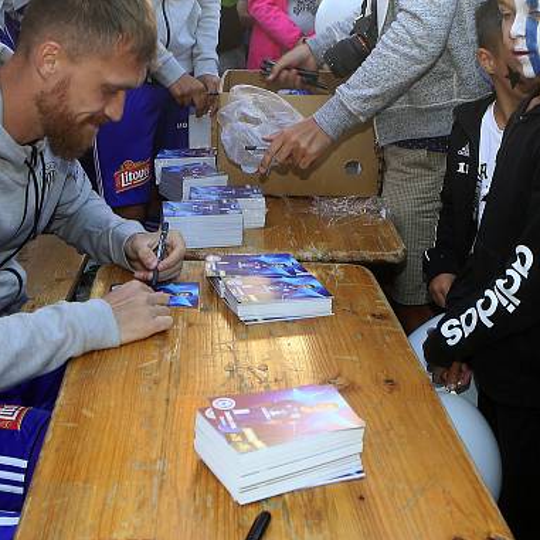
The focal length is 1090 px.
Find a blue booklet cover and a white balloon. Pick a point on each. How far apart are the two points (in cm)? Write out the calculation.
Blue booklet cover: pixel (275, 289), depth ≈ 165.8 cm
White balloon: pixel (475, 440), depth ≈ 162.0 cm
Offset in the image plane ≈ 36.9 cm
Depth offset = 165.8 − 162.0 = 3.8 cm
Straight-line distance = √(offset in the image plane² + depth offset²) = √(36.9² + 3.8²) = 37.1 cm
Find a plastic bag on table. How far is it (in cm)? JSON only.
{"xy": [252, 124], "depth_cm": 233.6}
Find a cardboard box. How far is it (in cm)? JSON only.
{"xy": [319, 176], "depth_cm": 232.7}
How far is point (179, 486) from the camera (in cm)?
121.6
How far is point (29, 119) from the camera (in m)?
1.696
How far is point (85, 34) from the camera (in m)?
1.705
